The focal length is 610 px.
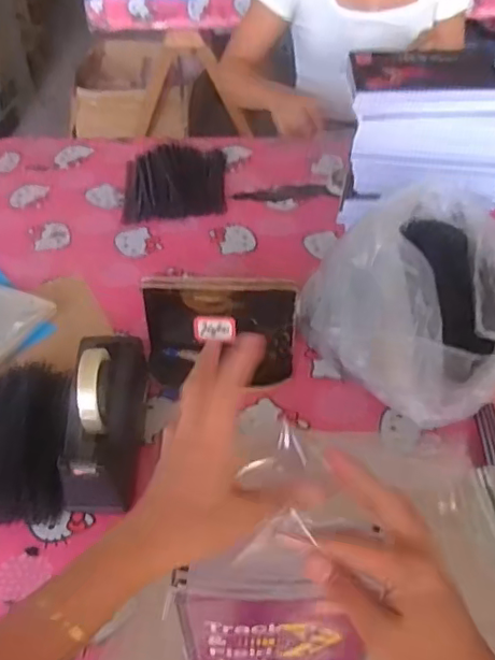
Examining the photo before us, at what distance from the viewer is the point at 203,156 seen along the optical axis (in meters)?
1.247

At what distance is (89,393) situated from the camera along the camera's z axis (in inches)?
26.25

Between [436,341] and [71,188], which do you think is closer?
[436,341]

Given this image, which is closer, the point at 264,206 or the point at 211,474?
the point at 211,474

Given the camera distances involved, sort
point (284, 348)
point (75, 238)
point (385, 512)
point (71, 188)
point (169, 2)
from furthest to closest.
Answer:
point (169, 2)
point (71, 188)
point (75, 238)
point (284, 348)
point (385, 512)

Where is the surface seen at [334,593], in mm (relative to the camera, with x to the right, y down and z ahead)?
(52, 160, 353)

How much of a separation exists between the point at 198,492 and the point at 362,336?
349 mm

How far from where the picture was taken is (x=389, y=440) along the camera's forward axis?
769 millimetres

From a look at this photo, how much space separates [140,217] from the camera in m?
1.110

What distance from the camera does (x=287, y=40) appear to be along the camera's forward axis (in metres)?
1.429

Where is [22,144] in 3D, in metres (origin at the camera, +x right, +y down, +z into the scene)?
(-0.480, -0.388, 1.336)

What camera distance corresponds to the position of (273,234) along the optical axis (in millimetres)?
1085

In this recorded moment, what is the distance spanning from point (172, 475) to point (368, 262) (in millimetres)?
405

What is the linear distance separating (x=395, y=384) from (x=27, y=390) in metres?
0.446

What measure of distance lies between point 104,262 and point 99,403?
0.405m

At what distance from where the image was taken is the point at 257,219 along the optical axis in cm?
111.3

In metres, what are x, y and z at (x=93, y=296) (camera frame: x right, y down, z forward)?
(-0.238, -0.049, 0.940)

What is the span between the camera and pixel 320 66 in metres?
1.416

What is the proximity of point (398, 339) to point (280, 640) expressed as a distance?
369 mm

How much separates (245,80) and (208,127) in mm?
1251

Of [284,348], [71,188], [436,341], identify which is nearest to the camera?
[436,341]

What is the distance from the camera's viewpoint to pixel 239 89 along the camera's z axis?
145.2 centimetres
